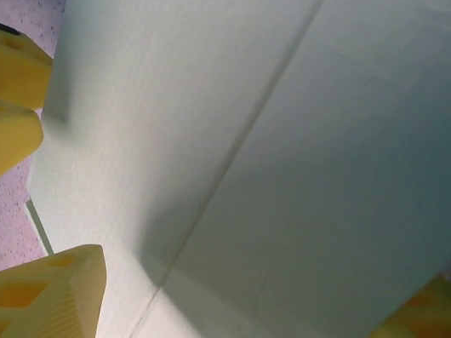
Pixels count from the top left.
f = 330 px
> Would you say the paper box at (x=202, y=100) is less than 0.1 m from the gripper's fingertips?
yes
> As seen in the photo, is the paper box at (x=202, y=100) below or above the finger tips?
above
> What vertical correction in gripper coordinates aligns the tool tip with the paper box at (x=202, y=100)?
0.045 m up
